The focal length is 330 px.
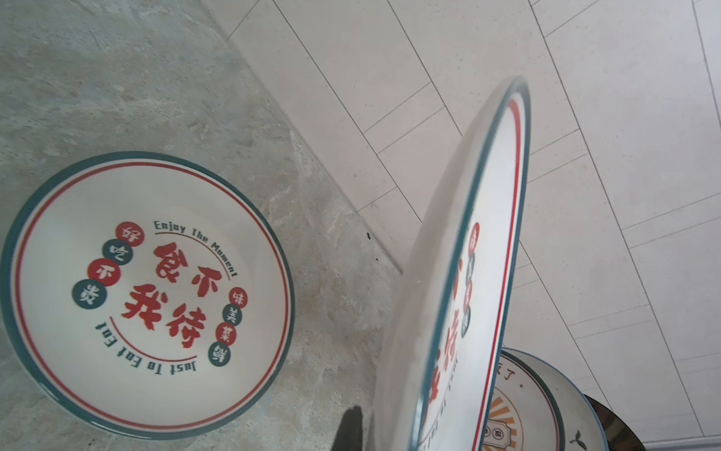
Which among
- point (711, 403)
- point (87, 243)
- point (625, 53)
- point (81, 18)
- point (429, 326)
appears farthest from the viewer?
point (711, 403)

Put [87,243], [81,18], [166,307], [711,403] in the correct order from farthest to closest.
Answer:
1. [711,403]
2. [81,18]
3. [166,307]
4. [87,243]

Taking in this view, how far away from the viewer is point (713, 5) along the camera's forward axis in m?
0.357

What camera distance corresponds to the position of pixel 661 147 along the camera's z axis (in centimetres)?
43.2

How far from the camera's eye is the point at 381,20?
1.413ft

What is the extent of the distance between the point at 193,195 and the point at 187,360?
0.129 meters

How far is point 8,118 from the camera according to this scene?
22.0cm

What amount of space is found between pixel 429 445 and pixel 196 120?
0.347m

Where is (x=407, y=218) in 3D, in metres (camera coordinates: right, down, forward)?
(0.081, -0.009, 0.572)

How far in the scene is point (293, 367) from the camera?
1.042 feet

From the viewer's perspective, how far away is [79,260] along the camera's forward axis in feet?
0.677

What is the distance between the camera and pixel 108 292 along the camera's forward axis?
21.5 centimetres

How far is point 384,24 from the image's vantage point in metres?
0.433

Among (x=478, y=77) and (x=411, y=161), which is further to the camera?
(x=411, y=161)

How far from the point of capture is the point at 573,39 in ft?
1.306

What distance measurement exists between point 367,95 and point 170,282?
0.353 metres

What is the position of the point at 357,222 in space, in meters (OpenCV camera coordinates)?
(-0.005, -0.003, 0.531)

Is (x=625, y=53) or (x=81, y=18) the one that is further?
(x=625, y=53)

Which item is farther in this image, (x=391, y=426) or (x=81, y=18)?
(x=81, y=18)

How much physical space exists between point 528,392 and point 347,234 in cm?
29.4

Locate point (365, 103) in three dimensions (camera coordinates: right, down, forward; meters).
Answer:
(0.007, -0.167, 0.488)

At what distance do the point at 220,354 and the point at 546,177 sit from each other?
478 mm

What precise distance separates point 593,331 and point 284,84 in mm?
683
